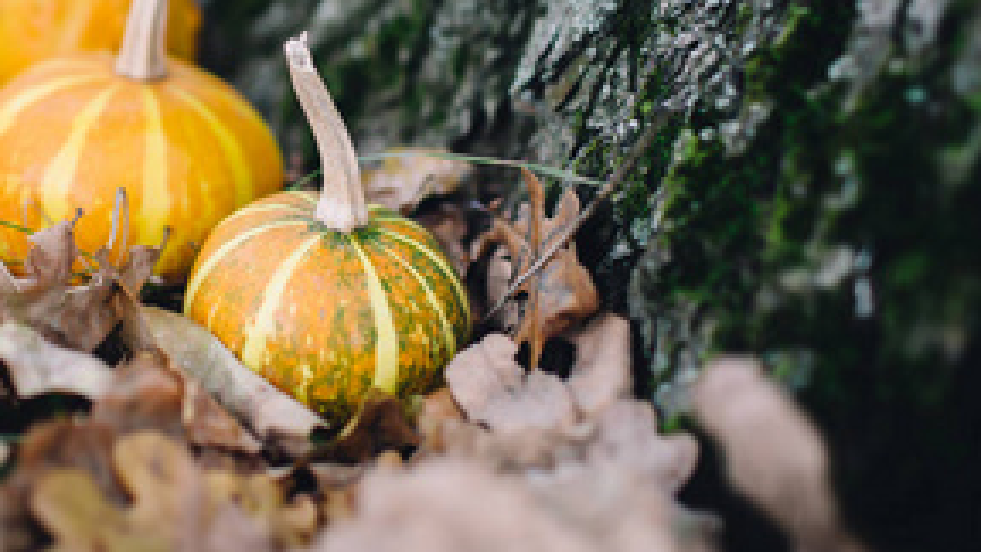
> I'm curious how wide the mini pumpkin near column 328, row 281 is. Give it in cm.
6.8 centimetres.
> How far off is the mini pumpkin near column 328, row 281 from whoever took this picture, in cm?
34.8 centimetres.
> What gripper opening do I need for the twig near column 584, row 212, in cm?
0.3 centimetres.
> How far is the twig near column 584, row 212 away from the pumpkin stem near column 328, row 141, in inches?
3.1 inches.
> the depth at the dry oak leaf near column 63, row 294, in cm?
33.8 centimetres.
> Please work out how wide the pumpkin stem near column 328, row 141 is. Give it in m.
0.011 metres.
